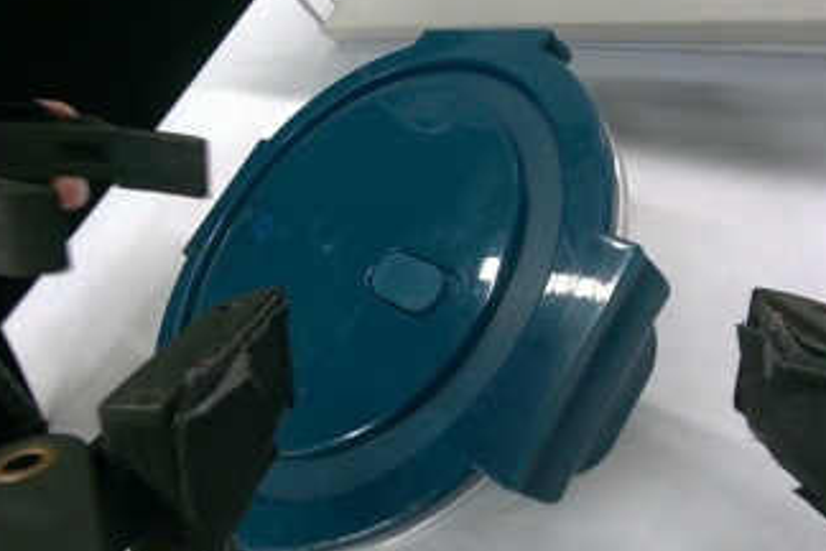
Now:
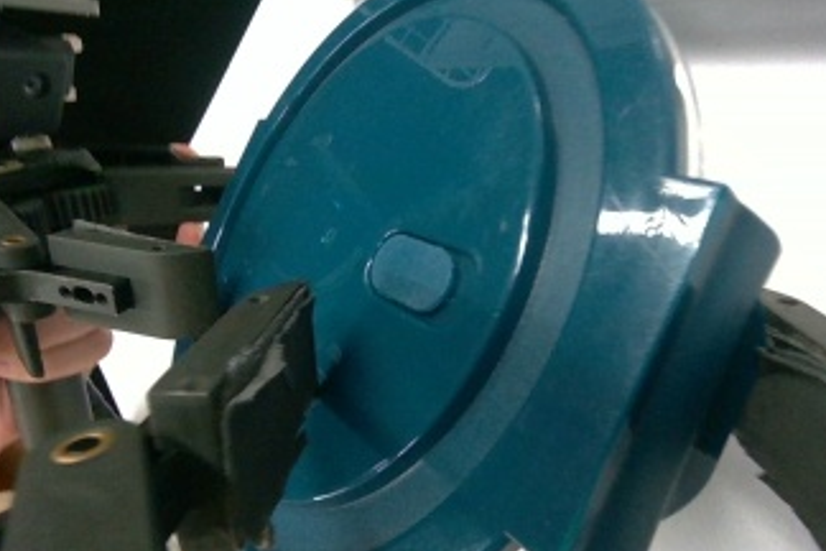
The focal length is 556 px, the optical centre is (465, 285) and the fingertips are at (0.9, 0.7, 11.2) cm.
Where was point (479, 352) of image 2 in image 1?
[456, 343]
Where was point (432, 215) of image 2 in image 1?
[427, 240]
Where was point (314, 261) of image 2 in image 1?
[316, 267]
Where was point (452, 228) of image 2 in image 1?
[443, 251]
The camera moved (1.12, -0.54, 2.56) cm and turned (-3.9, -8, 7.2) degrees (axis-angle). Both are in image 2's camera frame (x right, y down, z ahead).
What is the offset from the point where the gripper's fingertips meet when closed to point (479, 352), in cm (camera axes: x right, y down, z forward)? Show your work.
In image 1: (456, 343)
Lens distortion: small
Corrected for the turn = (456, 343) rotated by (3.9, 8, -7.2) degrees = (539, 301)
Disparity in x = 539 - 479 = 60 px
Pixels from centre = 539 - 465 = 74 px
Depth = (focal length · move right - pixels from centre · move ahead) / disparity = (556 · 1.12 - 74 · 2.56) / 60 = (622.72 - 189.44) / 60 = 433.28 / 60 = 7.2 cm
Right of the camera = (x - centre x) · depth / focal length = (479 - 465) · 7.2 / 556 = 0.2 cm
Down from the camera = (y - centre y) · depth / focal length = (352 - 285) · 7.2 / 556 = 0.9 cm
From the fingertips = (right, down, depth) - fingertips = (0.2, 0.9, 7.2) - (0.9, 0.7, 11.2) = (-0.7, 0.2, -4.0) cm
Between the fingers? maybe
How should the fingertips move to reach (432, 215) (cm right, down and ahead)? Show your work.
In image 1: (427, 240)
Lens distortion: small
Corrected for the turn = (427, 240) rotated by (3.9, 8, -7.2) degrees = (497, 202)
Disparity in x = 497 - 432 = 65 px
Pixels from centre = 497 - 465 = 32 px
Depth = (focal length · move right - pixels from centre · move ahead) / disparity = (556 · 1.12 - 32 · 2.56) / 65 = (622.72 - 81.92) / 65 = 540.8 / 65 = 8.3 cm
Right of the camera = (x - centre x) · depth / focal length = (432 - 465) · 8.3 / 556 = -0.5 cm
Down from the camera = (y - centre y) · depth / focal length = (215 - 285) · 8.3 / 556 = -1.0 cm
From the fingertips = (right, down, depth) - fingertips = (-0.5, -1.0, 8.3) - (0.9, 0.7, 11.2) = (-1.4, -1.7, -2.9) cm
Between the fingers? no
